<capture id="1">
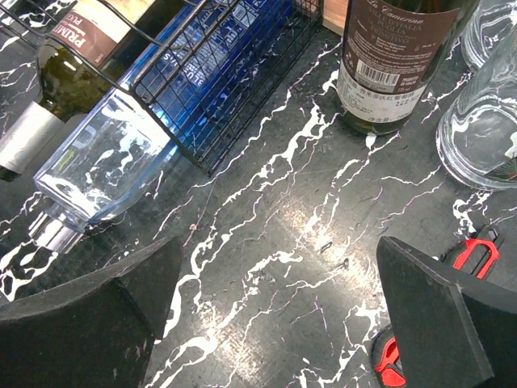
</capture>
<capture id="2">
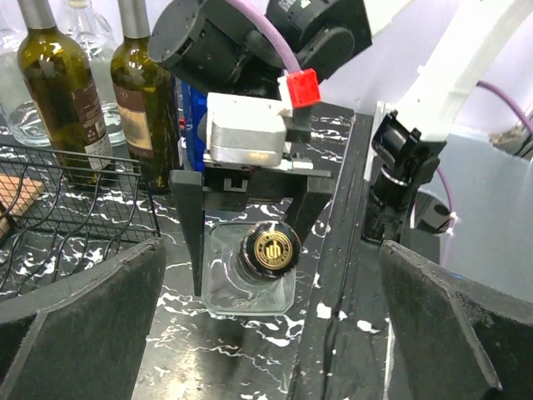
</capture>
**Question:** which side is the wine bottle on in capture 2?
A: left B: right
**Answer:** A

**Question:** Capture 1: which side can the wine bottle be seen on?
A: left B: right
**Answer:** B

